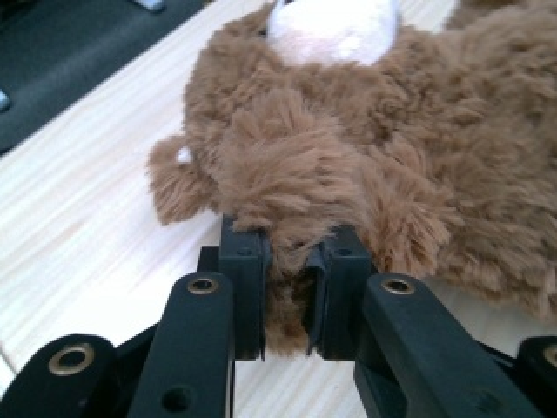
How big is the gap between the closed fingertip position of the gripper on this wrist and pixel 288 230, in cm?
2.4

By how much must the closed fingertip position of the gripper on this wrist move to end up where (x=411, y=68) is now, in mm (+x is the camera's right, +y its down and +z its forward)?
(44, -53, 16)

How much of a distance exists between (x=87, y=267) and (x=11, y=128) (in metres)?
1.347

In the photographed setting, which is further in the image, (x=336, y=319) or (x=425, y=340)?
(x=336, y=319)

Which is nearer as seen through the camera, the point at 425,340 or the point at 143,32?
the point at 425,340

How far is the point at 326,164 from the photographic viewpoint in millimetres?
96

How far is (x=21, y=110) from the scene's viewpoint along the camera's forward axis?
1298mm

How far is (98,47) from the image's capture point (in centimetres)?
146.5

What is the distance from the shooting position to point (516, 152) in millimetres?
112

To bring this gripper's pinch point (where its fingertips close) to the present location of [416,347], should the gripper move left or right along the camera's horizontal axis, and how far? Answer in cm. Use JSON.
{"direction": "right", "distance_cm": 2.1}

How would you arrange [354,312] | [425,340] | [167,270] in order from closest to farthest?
[425,340] < [354,312] < [167,270]

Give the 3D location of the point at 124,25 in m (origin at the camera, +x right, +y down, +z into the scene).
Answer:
(-0.655, -0.781, 1.538)

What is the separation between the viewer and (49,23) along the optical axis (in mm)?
1612

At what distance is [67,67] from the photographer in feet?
4.634

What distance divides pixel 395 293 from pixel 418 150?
0.210ft

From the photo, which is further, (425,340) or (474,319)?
(474,319)

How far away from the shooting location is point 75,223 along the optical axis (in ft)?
0.837

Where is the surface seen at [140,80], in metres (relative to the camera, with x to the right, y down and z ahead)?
(-0.127, -0.118, 0.335)

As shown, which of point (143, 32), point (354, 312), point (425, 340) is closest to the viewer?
point (425, 340)

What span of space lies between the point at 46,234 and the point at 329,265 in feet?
0.804

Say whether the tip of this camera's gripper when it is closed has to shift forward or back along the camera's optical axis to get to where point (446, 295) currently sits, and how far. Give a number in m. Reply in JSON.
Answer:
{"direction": "forward", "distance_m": 0.097}

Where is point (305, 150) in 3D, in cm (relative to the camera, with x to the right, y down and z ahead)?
(0.7, -1.5, 9.8)

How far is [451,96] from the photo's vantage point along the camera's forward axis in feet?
0.400

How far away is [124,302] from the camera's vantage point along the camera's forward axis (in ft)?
0.726

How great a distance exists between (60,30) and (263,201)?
1.928m

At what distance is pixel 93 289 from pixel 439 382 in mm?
224

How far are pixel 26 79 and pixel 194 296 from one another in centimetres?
173.5
